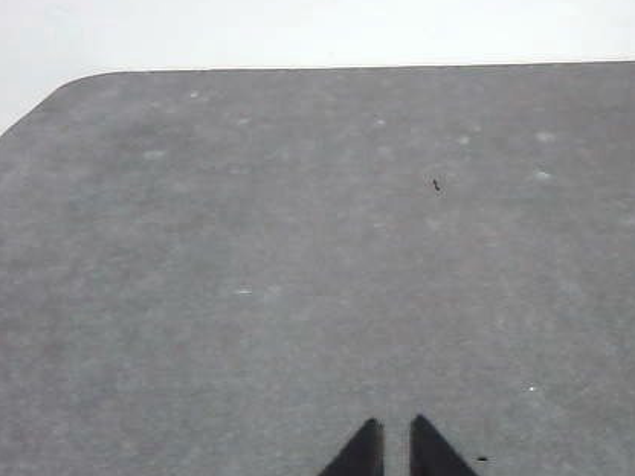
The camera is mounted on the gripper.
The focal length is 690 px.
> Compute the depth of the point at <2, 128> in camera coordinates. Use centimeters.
77.4 cm
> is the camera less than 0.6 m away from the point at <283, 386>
Yes
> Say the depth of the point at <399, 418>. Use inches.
11.2 in
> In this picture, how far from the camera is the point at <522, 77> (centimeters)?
66.1 cm
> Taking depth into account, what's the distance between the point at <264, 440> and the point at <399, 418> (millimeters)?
55 mm
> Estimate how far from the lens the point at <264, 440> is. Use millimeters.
280 mm
